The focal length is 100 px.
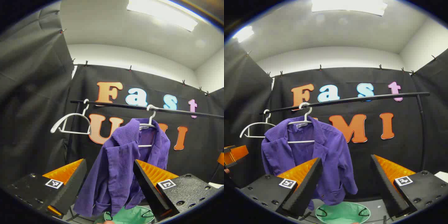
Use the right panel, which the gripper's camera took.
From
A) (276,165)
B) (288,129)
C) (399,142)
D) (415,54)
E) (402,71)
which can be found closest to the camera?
(276,165)

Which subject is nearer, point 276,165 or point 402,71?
point 276,165

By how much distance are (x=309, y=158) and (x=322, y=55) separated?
7.812 feet

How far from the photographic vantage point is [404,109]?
3.319ft

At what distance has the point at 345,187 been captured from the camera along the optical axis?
0.47 m

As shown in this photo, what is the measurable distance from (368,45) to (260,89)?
264.2 centimetres

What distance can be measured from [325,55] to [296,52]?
734 mm

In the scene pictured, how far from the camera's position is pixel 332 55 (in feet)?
6.62

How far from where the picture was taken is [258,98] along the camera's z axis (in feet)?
2.98

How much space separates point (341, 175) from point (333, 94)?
0.91 m

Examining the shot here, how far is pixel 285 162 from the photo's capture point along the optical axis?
1.085 ft

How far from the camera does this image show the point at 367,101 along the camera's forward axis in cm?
106.2

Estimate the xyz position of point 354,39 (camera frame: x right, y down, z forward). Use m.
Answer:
(0.399, -2.020, 1.808)

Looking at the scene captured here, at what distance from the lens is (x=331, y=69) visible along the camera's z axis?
1215mm

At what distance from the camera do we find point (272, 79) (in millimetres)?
1154

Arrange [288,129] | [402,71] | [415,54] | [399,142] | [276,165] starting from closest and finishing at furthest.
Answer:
1. [276,165]
2. [288,129]
3. [399,142]
4. [402,71]
5. [415,54]

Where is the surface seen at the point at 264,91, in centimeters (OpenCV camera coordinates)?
(-91.7, -29.3, 101.6)

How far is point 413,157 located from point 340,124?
3.525 feet

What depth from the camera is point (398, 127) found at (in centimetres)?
97.3

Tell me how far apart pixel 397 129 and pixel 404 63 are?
2.45m

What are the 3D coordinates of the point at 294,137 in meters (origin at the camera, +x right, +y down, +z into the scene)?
(-0.203, 0.139, 0.436)

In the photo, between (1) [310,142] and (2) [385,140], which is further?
(2) [385,140]

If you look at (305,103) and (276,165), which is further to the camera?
(305,103)
